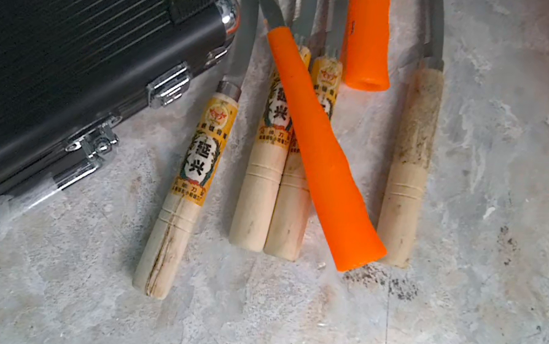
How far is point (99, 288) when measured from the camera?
0.831ft

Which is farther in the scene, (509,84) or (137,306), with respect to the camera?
(509,84)

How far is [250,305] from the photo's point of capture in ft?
0.916

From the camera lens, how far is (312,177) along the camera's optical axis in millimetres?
252

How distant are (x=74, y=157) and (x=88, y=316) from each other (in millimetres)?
98

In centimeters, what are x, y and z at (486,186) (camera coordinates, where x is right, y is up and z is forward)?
(15.2, -1.2, 33.1)

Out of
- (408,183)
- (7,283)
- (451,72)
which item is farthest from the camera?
(451,72)

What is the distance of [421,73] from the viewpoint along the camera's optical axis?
11.92 inches

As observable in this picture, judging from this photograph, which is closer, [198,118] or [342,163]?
[342,163]

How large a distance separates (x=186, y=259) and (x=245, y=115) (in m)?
0.100

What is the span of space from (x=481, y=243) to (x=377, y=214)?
0.273ft

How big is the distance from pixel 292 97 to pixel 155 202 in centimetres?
10.8

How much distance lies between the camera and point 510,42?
13.43 inches

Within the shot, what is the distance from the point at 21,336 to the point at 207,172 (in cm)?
15.5

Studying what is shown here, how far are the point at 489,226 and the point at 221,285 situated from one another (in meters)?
0.202

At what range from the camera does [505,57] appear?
339 mm

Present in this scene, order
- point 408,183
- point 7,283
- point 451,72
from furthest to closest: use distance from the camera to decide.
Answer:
1. point 451,72
2. point 408,183
3. point 7,283

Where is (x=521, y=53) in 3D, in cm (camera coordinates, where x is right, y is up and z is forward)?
(17.7, 7.9, 34.3)

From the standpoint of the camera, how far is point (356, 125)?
1.007 ft

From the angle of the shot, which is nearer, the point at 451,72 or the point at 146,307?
the point at 146,307

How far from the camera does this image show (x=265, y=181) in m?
0.264

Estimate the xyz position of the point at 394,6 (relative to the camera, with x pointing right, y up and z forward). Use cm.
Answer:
(8.1, 10.8, 31.9)

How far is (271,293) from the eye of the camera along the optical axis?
28.4cm
